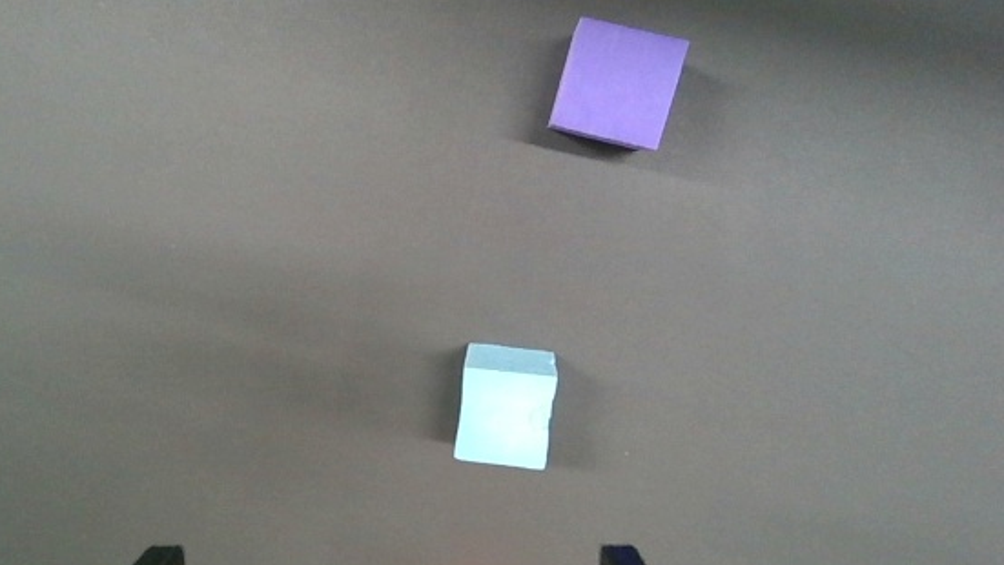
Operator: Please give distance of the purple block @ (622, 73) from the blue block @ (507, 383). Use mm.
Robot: Best guess: 191 millimetres.
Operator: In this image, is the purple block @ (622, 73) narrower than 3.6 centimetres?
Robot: Nope
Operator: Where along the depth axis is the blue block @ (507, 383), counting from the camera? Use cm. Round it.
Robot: It's 44 centimetres away.
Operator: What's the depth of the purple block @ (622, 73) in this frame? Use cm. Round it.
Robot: 39 centimetres.
